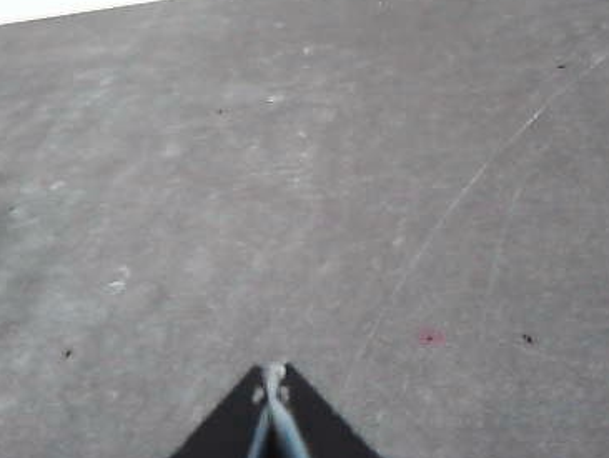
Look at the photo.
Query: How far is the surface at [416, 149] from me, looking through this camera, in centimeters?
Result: Around 42.5 centimeters.
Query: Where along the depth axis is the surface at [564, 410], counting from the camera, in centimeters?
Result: Around 26.1 centimeters.
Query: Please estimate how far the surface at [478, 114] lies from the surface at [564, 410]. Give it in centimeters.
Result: Around 22.7 centimeters.
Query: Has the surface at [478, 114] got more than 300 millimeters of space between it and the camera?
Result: Yes.
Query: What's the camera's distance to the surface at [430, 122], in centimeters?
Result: Around 44.9 centimeters.
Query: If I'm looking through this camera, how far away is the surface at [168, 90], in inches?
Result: Around 22.0 inches.
